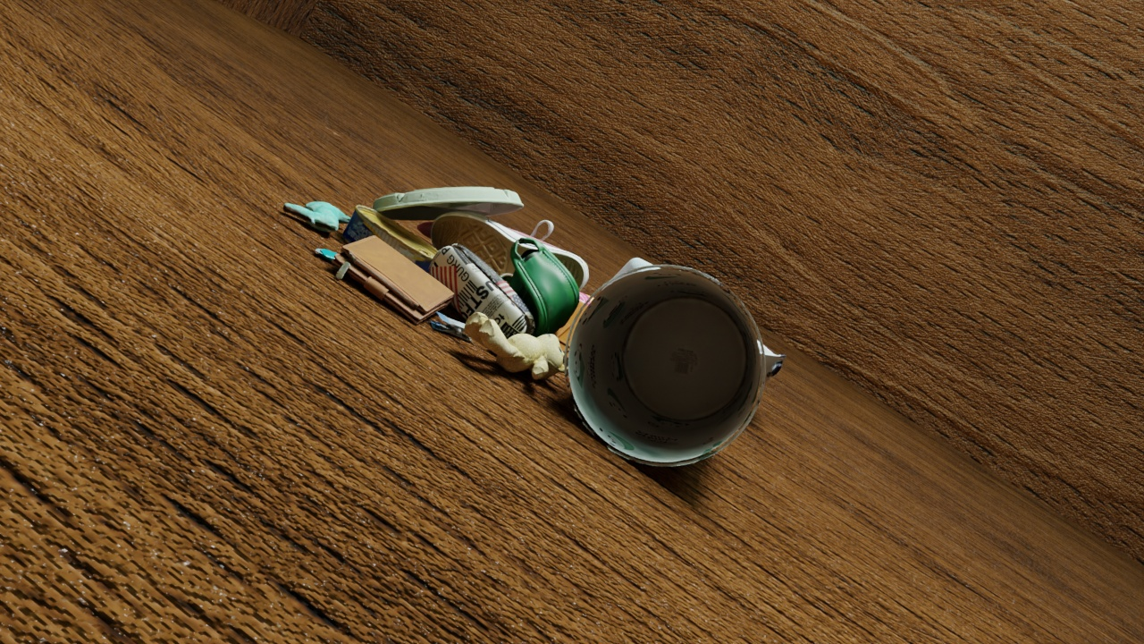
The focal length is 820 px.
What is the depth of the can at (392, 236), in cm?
112.9
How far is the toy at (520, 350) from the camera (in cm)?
99.3
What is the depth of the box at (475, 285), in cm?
108.1
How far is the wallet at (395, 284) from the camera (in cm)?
100.8
